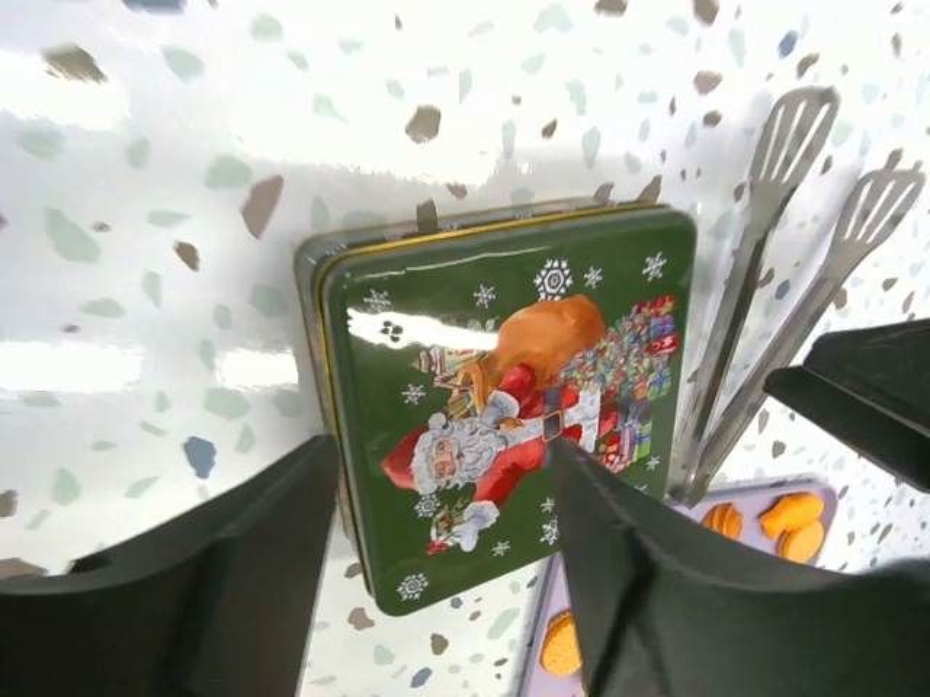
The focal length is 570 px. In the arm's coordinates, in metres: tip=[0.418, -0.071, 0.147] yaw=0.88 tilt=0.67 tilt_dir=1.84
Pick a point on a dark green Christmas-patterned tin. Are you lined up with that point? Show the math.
Dark green Christmas-patterned tin: at (472, 344)
Going straight down, the gripper lands at: (373, 368)
Error right in the picture ≈ 0.039 m
Error up in the picture ≈ 0.004 m
Picture right, in the arm's axes = (cos(yaw), sin(yaw)) = (cos(0.88), sin(0.88)) = (0.637, 0.771)
Picture up, in the arm's axes = (-sin(yaw), cos(yaw)) = (-0.771, 0.637)
Move = error right · picture right + error up · picture up = 0.039 · (0.637, 0.771) + 0.004 · (-0.771, 0.637) = (0.022, 0.033) m
New position = tip + move = (0.418, -0.071) + (0.022, 0.033) = (0.440, -0.038) m
Length of the move = √(0.022² + 0.033²) = 0.040 m
Lined up (within 0.02 m)? 0.040 ≥ 0.02, so no
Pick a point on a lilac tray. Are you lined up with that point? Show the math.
Lilac tray: at (757, 497)
Going straight down, the gripper lands at: (373, 368)
Error right in the picture ≈ 0.326 m
Error up in the picture ≈ -0.178 m
Picture right, in the arm's axes = (cos(yaw), sin(yaw)) = (cos(0.88), sin(0.88)) = (0.637, 0.771)
Picture up, in the arm's axes = (-sin(yaw), cos(yaw)) = (-0.771, 0.637)
Move = error right · picture right + error up · picture up = 0.326 · (0.637, 0.771) + (-0.178) · (-0.771, 0.637) = (0.345, 0.138) m
New position = tip + move = (0.418, -0.071) + (0.345, 0.138) = (0.763, 0.067) m
Length of the move = √(0.345² + 0.138²) = 0.372 m
Lined up (within 0.02 m)? 0.372 ≥ 0.02, so no
